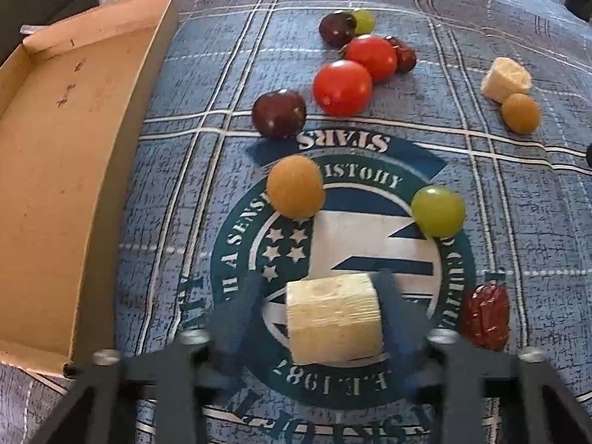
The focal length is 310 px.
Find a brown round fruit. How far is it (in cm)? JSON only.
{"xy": [296, 187], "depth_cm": 12.9}
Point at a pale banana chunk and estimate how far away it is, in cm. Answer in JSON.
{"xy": [333, 323], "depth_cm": 9.4}
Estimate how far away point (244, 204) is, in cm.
14.6
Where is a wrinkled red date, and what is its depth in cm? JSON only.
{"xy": [486, 315], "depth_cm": 10.2}
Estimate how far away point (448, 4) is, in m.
0.262
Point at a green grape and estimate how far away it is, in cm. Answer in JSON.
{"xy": [437, 211], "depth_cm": 12.7}
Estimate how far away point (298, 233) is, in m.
0.139
